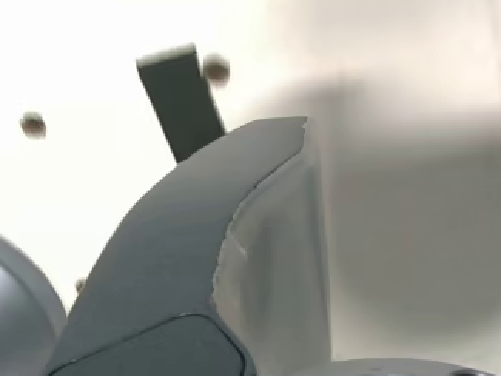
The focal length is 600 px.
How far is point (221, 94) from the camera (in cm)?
19.3
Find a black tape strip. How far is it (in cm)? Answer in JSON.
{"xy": [179, 93], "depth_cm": 19.3}
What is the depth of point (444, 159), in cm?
20.4
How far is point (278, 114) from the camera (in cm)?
19.6
